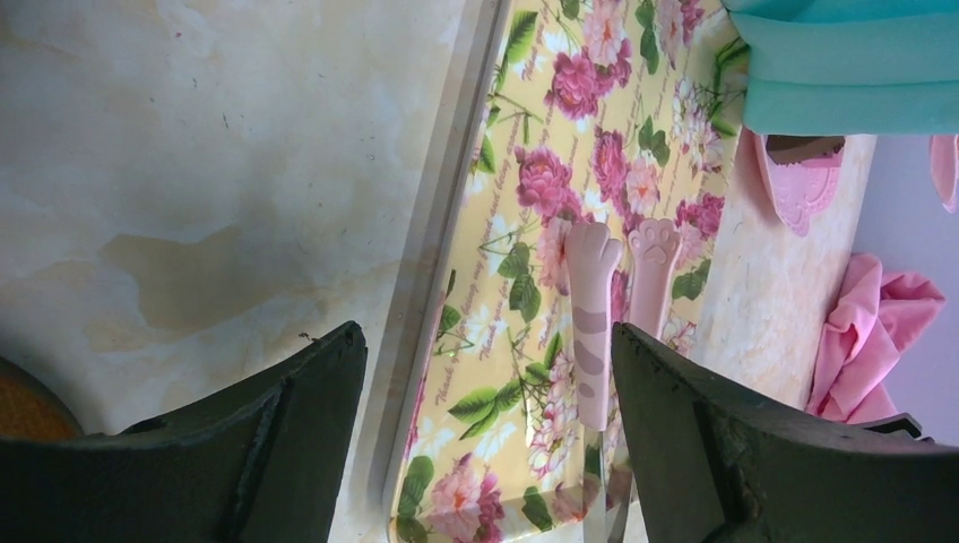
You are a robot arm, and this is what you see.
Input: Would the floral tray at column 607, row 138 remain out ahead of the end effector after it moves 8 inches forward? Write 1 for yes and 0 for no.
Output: 0
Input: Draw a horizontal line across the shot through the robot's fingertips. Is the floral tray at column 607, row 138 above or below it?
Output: Above.
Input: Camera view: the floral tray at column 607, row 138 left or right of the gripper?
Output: Right.
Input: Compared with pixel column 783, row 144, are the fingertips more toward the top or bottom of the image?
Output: Bottom.
